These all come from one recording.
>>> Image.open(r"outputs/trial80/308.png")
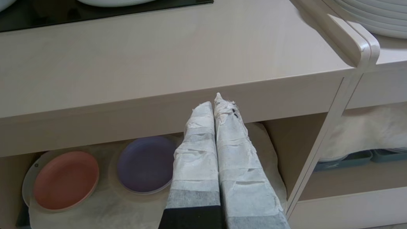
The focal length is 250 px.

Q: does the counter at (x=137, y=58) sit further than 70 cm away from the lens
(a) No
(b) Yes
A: a
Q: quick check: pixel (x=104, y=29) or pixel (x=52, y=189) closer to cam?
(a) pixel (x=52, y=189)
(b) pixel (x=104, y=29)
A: b
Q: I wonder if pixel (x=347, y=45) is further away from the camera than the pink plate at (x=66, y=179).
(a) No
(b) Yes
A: a
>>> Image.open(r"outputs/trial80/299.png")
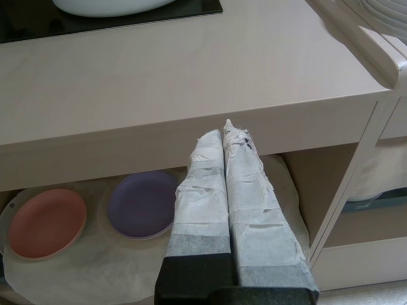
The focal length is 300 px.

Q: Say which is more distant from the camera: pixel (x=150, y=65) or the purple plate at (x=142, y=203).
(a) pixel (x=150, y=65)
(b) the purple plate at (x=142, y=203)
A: b
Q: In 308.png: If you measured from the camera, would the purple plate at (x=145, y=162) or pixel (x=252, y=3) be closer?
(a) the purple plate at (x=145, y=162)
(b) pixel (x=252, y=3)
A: b
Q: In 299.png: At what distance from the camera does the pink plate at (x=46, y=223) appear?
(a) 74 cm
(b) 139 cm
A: a
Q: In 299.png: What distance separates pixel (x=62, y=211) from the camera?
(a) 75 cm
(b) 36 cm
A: a
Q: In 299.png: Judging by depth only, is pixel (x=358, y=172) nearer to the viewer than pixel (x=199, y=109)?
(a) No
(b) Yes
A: a
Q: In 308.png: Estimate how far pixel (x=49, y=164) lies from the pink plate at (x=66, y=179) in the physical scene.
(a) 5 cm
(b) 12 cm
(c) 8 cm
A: c
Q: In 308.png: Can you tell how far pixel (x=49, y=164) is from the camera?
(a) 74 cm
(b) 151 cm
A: a
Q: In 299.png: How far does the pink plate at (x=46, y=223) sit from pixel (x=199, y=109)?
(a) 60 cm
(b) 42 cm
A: a
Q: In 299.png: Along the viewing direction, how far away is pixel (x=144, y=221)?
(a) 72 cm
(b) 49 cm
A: a
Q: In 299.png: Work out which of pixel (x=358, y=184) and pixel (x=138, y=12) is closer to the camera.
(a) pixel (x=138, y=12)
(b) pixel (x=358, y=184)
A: a
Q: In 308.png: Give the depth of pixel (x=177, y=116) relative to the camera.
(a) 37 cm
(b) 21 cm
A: a
